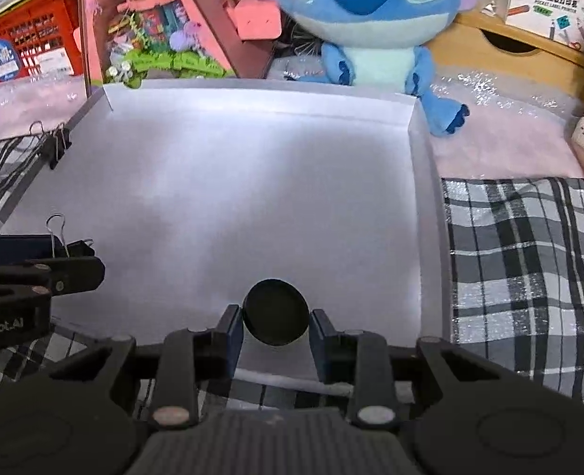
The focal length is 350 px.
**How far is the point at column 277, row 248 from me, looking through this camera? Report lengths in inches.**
The depth is 8.4 inches.

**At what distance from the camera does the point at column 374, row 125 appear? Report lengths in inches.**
10.7 inches.

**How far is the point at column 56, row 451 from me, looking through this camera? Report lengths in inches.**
Somewhere near 1.5 inches.

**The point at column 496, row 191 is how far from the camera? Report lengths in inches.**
Somewhere near 9.3 inches.

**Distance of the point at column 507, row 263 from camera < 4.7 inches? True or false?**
false

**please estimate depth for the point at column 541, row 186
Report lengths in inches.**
It's about 8.8 inches away.

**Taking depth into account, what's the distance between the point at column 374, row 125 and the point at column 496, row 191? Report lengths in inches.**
Just about 4.4 inches.

